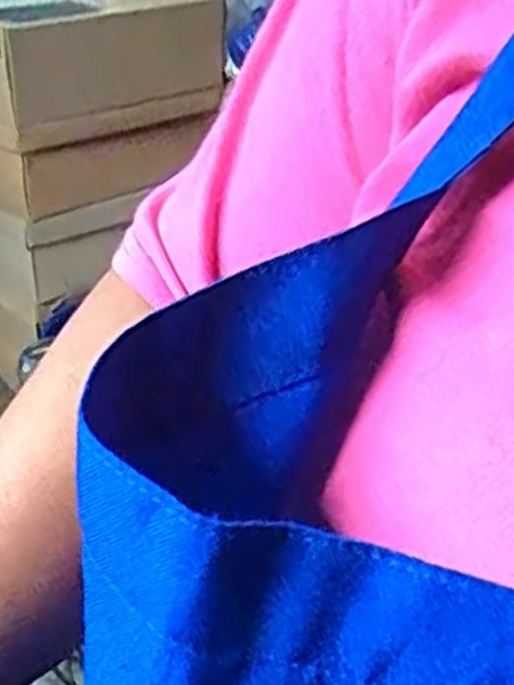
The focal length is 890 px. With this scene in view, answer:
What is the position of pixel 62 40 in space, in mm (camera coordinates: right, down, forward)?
(-218, -327, 1056)

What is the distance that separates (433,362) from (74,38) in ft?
3.222

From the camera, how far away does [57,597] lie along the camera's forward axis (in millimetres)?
279

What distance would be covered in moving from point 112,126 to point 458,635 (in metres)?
1.062

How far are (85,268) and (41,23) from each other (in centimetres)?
27.7

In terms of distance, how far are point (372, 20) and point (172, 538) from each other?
0.154 m

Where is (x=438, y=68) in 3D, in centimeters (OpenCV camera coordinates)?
(3.8, -5.6, 20.6)

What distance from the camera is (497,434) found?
0.547 feet

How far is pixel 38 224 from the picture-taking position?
1086mm

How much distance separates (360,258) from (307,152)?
0.086 metres

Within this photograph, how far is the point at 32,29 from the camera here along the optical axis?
1.025 metres

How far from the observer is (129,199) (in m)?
1.164

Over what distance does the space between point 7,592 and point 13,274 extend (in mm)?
971

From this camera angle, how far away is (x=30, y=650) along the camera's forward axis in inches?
10.84

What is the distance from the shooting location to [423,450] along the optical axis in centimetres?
17.5

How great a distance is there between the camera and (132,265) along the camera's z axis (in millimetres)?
329

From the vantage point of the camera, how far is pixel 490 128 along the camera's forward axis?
0.609ft

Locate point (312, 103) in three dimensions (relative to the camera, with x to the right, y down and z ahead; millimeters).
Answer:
(14, -62, 257)
